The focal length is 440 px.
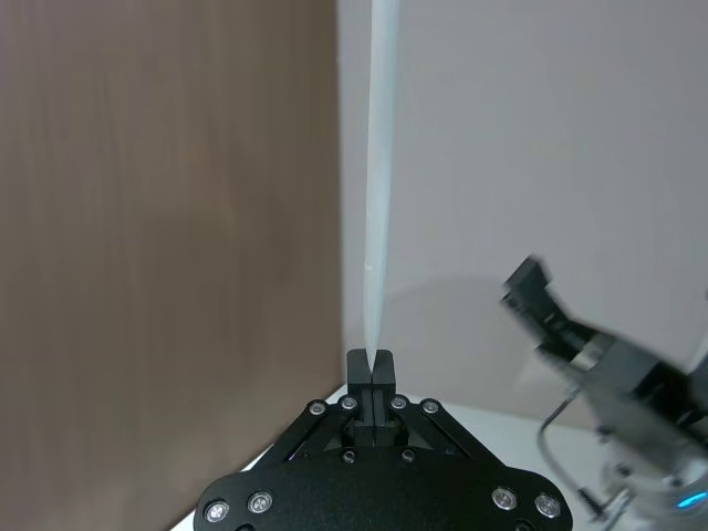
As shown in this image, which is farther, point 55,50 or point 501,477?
point 55,50

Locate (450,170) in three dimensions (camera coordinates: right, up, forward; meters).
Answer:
(0.159, 0.158, 0.711)

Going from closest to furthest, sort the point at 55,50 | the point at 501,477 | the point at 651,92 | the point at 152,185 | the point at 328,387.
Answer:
the point at 501,477
the point at 55,50
the point at 152,185
the point at 651,92
the point at 328,387

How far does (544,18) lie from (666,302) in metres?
0.429

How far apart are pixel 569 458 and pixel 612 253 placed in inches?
11.83

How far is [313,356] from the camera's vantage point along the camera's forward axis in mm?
773

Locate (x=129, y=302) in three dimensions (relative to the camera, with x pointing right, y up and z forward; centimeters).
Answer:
(-22.4, -3.5, 43.4)

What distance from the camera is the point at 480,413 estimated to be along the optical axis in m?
0.751

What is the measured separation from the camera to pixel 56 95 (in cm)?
35.7

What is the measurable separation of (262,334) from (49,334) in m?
0.301

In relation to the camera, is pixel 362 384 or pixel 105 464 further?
pixel 105 464

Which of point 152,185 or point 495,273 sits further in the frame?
point 495,273

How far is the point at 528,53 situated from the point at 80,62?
1.837 ft

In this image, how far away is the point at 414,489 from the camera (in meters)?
0.126

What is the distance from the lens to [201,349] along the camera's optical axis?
529 millimetres

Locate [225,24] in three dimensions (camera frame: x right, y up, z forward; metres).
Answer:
(-0.154, 0.292, 0.519)

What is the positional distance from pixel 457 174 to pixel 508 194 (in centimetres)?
8.7

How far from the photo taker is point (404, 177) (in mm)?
749

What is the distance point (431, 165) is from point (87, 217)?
51.4 cm

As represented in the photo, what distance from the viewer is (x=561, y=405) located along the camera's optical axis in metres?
0.693

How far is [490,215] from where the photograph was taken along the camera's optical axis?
69.8 centimetres

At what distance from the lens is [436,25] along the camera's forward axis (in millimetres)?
670

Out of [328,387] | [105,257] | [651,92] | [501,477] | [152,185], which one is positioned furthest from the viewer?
[328,387]
